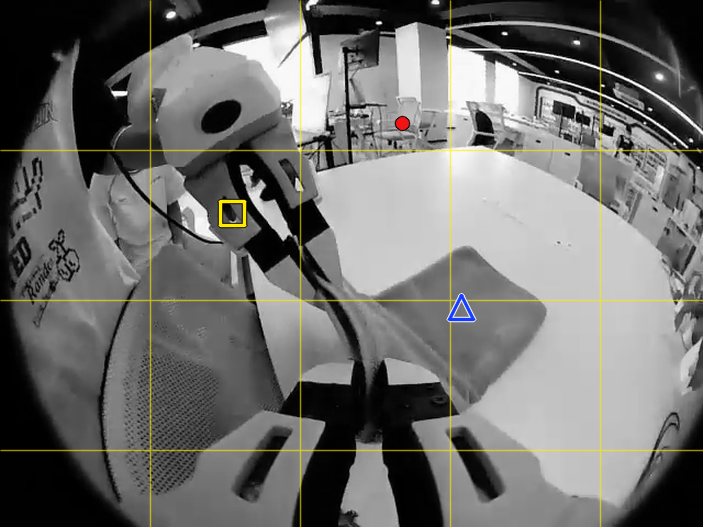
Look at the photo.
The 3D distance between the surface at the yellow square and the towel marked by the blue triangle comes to 29.5 centimetres.
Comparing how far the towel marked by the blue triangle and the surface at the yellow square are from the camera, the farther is the towel marked by the blue triangle.
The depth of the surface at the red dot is 297.6 centimetres.
